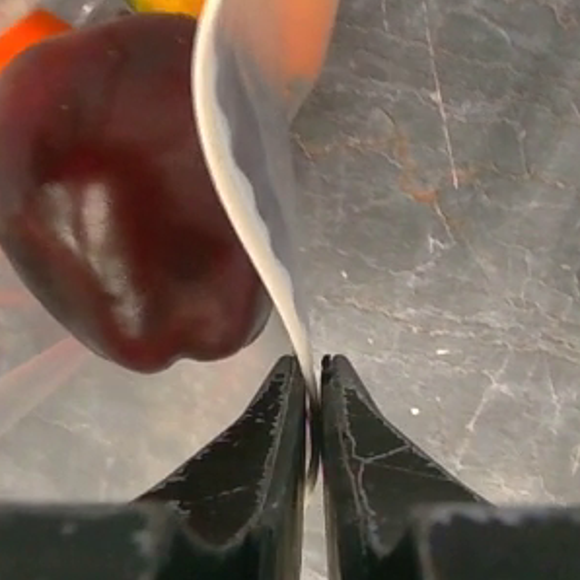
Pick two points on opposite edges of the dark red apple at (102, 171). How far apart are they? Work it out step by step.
Physical size ~ 7.8 cm
Edges: (66, 33), (156, 370)
Size in the image = sqrt((156 - 66)**2 + (370 - 33)**2) = 349 px
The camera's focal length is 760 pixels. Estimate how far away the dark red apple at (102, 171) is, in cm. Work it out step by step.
Distance from the camera = focal length * physical size / size in the image = 760 * 7.8 / 349 = 17.0 cm
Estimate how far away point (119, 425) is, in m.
0.35
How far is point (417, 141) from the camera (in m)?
0.30
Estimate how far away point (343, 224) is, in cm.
31.1
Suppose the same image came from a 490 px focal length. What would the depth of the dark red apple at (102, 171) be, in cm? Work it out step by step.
Distance from the camera = focal length * physical size / size in the image = 490 * 7.8 / 349 = 11.0 cm
